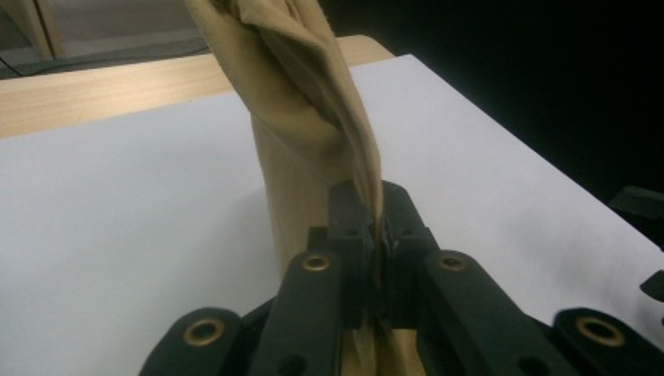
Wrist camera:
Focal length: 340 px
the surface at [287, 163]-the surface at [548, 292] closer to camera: the surface at [287, 163]
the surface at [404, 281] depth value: 7.9 centimetres
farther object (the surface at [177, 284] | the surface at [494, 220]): the surface at [494, 220]
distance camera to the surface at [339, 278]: 6.6 centimetres
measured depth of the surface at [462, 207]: 37.8 centimetres
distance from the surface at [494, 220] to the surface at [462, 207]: 4.0 centimetres
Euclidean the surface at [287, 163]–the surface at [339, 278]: 7.7 centimetres
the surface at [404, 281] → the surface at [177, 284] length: 20.2 centimetres
